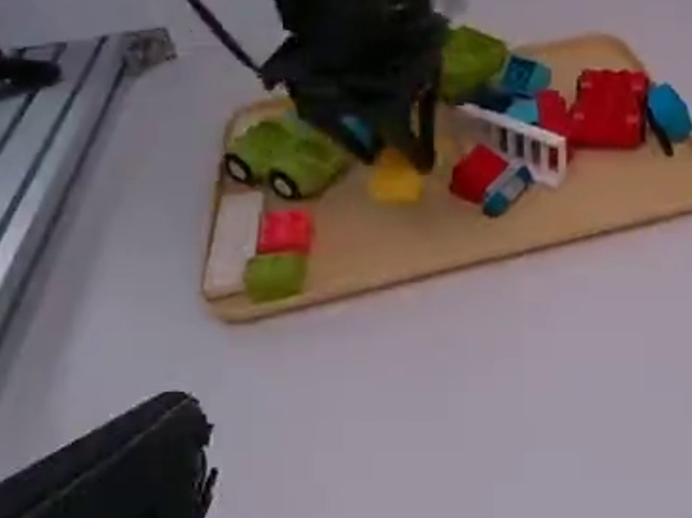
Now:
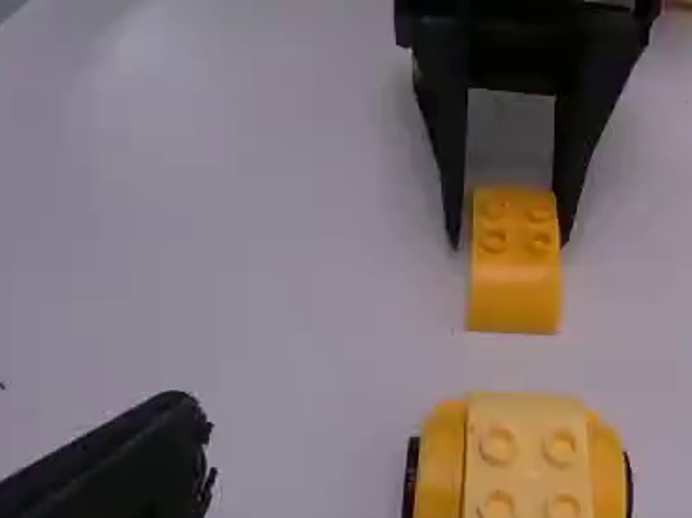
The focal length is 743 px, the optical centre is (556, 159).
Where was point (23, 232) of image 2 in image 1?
out of view
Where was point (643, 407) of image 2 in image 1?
out of view
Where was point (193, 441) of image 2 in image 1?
on the gripper
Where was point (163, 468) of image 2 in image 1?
on the gripper
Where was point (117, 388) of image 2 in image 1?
out of view
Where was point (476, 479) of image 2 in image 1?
out of view
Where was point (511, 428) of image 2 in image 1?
out of view
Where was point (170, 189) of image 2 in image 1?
out of view
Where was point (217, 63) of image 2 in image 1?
out of view
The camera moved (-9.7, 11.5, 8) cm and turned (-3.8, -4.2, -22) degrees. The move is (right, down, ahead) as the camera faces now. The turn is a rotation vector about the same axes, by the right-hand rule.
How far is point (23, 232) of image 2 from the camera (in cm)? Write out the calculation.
In image 1: out of view, so can't triangulate
Depth ≈ 25.3 cm
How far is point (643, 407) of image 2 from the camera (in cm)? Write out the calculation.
In image 1: out of view, so can't triangulate
Depth ≈ 24.8 cm
